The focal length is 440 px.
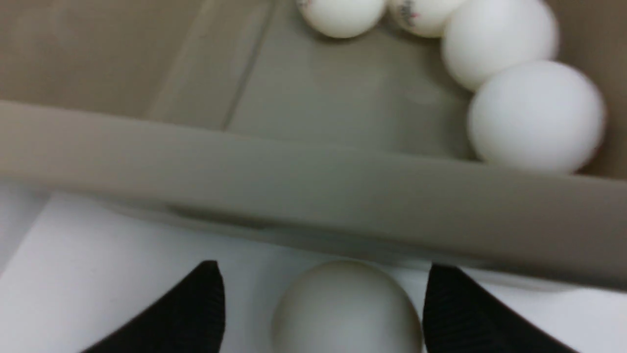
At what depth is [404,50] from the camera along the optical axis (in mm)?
210

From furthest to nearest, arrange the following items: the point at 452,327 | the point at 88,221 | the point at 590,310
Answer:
the point at 88,221 > the point at 590,310 > the point at 452,327

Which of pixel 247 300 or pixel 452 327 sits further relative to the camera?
pixel 247 300

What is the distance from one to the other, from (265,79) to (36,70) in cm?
10.2

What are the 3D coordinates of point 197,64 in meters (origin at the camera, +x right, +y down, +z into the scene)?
(-0.056, -0.055, 0.210)

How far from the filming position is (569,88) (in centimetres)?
14.2

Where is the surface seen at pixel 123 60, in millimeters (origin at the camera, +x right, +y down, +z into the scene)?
(-74, -47, 171)

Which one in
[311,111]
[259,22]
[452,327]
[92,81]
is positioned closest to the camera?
[452,327]

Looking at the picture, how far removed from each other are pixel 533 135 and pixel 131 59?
15.0 cm

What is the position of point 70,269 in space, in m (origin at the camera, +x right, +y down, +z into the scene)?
(-0.092, 0.033, 0.167)

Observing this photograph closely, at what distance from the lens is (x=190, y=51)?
0.209 m

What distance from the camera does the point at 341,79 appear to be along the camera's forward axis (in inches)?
8.21

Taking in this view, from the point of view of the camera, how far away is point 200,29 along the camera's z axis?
8.48 inches

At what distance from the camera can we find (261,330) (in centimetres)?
14.6

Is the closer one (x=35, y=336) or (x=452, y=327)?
(x=452, y=327)

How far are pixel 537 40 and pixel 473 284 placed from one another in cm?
10.5

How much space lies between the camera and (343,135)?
0.189m

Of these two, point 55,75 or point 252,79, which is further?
point 252,79

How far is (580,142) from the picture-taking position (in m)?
0.137

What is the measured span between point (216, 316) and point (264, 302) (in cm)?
4.4

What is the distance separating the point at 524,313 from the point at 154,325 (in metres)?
0.112

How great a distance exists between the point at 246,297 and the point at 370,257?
45mm

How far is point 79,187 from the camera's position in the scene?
0.091 meters
